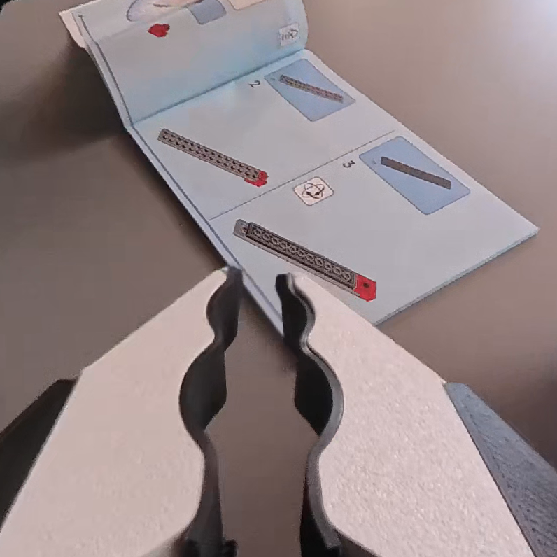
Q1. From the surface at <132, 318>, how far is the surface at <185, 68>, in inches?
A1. 6.6 in

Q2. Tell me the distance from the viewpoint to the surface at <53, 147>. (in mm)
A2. 340 mm

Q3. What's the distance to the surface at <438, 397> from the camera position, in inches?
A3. 3.7 in

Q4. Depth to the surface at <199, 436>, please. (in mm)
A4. 104 mm

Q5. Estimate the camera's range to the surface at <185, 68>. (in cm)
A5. 34.3 cm

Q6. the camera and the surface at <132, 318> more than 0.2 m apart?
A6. yes

